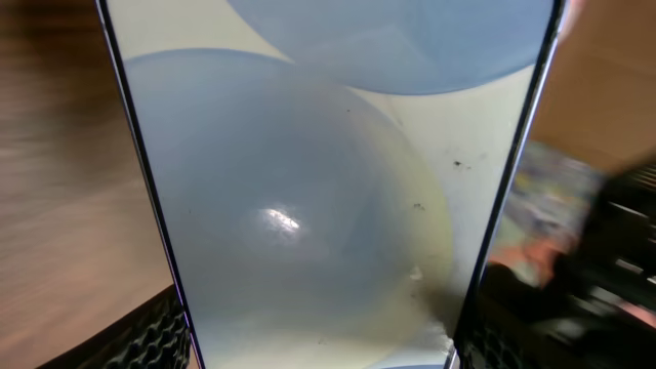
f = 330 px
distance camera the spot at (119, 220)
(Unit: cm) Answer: About 15.3 centimeters.
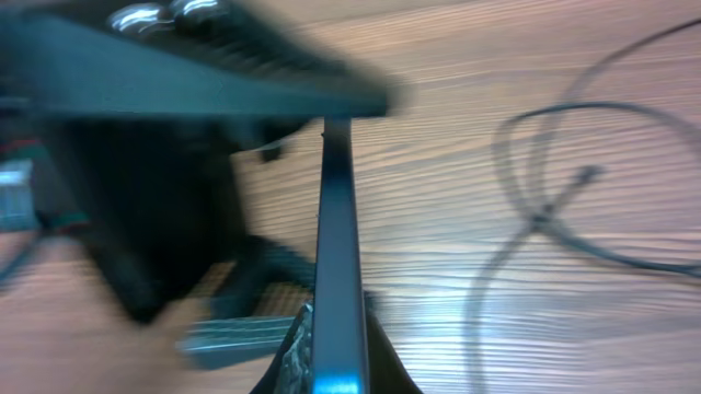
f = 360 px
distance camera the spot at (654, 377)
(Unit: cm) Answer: About 25.7 centimeters.
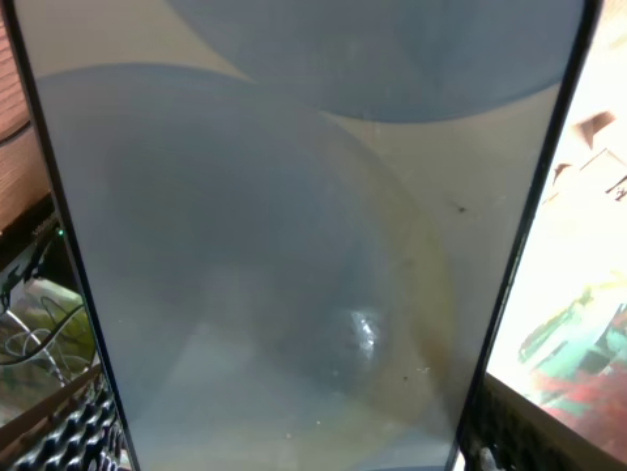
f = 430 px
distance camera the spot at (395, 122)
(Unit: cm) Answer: About 6.5 centimeters.
